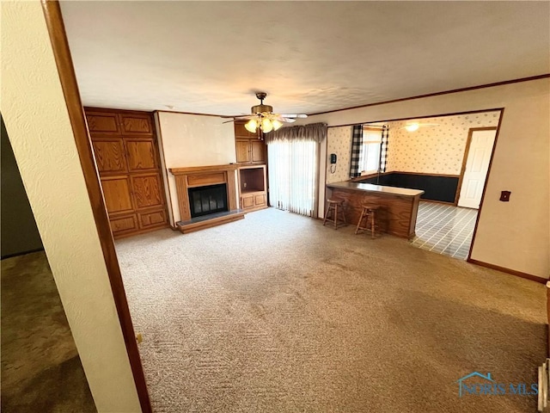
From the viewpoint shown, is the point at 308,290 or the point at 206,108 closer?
the point at 308,290

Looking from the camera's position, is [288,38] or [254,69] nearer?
[288,38]

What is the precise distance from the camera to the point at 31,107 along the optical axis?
2.14ft

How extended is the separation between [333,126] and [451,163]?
3803 millimetres

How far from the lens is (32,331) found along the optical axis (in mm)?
1035

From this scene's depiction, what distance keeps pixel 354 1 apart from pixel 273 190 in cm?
517

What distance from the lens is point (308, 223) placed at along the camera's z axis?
16.6 feet

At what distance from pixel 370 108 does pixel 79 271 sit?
443cm

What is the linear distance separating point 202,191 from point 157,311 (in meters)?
3.01

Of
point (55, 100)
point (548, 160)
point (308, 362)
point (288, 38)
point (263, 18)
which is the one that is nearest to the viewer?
point (55, 100)

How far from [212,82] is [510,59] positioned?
2.82 metres

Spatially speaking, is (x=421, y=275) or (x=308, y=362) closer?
(x=308, y=362)

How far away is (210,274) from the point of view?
122 inches

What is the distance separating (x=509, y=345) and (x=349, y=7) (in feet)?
9.56

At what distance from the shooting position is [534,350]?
1.89 m

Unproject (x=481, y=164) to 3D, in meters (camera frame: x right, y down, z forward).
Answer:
(5.10, -1.03, 5.48)

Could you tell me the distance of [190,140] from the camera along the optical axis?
15.4ft

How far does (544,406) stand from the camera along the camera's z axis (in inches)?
55.9

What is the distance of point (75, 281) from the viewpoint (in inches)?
31.7

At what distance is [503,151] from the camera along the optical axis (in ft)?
9.28

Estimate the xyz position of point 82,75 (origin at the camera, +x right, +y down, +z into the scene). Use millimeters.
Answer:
(-1864, -1266, 2145)

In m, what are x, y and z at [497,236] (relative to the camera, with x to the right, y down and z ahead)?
(3.02, 0.40, 3.01)

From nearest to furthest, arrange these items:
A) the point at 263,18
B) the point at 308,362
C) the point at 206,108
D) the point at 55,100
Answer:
the point at 55,100 → the point at 263,18 → the point at 308,362 → the point at 206,108
